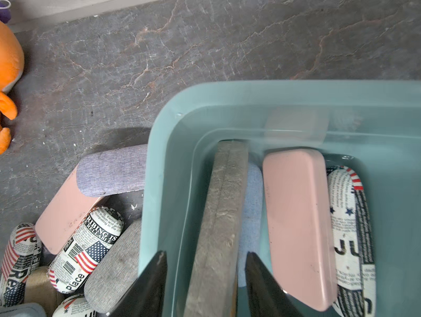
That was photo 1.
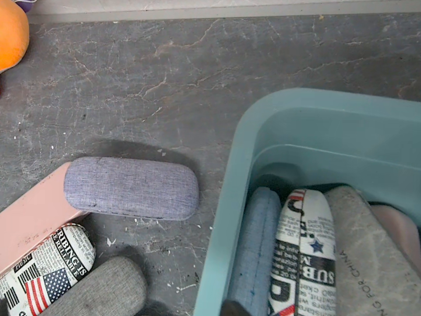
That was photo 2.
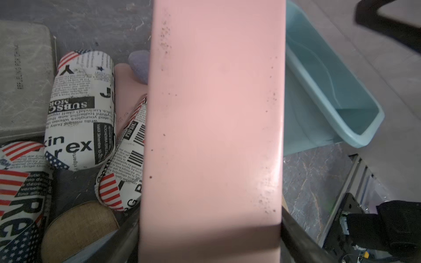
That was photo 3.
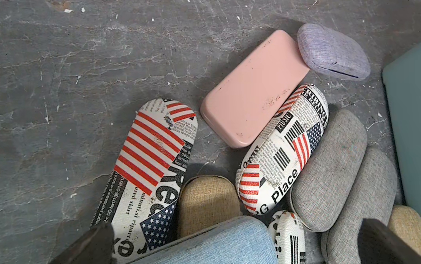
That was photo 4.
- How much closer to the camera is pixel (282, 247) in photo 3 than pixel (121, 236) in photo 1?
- 0.188 m
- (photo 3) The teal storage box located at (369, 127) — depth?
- Approximately 0.218 m
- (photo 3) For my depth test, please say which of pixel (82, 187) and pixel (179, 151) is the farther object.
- Pixel (82, 187)
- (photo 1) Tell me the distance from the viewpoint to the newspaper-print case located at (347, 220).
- Approximately 0.185 m
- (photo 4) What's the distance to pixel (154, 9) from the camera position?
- Approximately 0.311 m
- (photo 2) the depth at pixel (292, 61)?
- Approximately 0.437 m
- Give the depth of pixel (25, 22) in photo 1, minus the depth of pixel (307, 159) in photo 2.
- 0.079 m
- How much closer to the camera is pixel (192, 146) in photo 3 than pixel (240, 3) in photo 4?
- 0.285 m
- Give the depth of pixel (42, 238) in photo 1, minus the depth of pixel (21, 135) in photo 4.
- 0.054 m
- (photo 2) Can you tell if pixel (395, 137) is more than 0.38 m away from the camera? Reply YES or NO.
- NO
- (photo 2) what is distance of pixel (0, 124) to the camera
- Approximately 0.402 m
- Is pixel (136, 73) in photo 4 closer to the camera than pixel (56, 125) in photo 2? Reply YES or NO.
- YES
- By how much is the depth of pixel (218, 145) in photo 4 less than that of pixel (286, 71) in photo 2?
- 0.137 m
